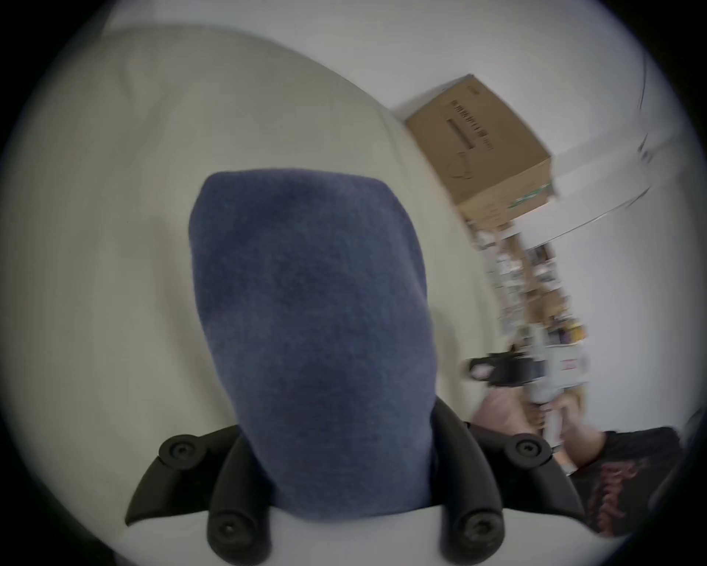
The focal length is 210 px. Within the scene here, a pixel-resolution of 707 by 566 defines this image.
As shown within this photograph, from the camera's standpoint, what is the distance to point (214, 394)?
9.9 centimetres

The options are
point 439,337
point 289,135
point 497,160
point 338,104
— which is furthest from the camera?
point 497,160

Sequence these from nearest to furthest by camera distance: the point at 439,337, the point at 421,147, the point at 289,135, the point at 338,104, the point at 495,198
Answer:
1. the point at 289,135
2. the point at 439,337
3. the point at 338,104
4. the point at 495,198
5. the point at 421,147

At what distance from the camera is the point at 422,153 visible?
740 millimetres

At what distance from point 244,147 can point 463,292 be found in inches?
18.69

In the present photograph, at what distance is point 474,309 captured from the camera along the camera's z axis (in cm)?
45.6

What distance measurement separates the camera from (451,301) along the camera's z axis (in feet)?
1.20

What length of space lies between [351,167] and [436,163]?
70.0 cm

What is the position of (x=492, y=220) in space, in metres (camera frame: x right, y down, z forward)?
(0.736, -0.337, 0.929)

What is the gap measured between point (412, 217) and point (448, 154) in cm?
63.3

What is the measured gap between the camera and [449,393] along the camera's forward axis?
26.7 centimetres

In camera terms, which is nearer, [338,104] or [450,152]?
[338,104]

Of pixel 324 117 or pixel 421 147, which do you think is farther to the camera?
pixel 421 147

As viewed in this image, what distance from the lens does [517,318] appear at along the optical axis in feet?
2.58

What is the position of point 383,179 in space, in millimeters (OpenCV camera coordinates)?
(52, -184, 339)

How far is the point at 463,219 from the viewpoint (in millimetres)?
773

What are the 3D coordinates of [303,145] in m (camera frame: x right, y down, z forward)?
(-0.064, -0.177, 0.225)

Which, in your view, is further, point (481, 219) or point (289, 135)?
point (481, 219)

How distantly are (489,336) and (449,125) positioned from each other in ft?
2.91

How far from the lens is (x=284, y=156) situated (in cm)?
19.7

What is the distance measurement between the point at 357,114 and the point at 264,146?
0.37 m

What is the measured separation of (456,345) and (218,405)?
34.7 cm

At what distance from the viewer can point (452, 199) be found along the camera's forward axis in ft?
2.42
